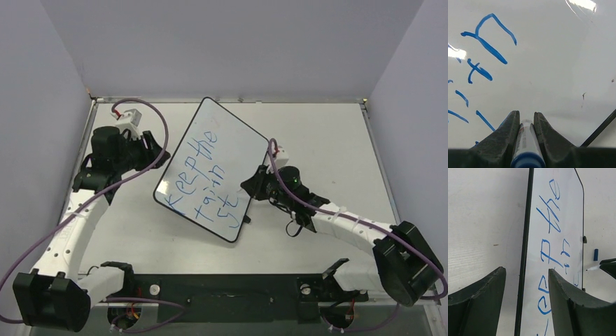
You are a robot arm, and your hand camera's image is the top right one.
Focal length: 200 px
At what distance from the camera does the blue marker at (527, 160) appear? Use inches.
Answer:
2.6 in
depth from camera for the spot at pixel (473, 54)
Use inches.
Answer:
8.1 in
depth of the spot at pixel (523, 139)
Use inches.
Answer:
3.5 in
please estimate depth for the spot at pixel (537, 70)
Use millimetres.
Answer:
200 mm
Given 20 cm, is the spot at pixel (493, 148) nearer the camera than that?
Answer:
yes
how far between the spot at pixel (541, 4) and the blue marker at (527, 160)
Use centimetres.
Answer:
16.1 cm
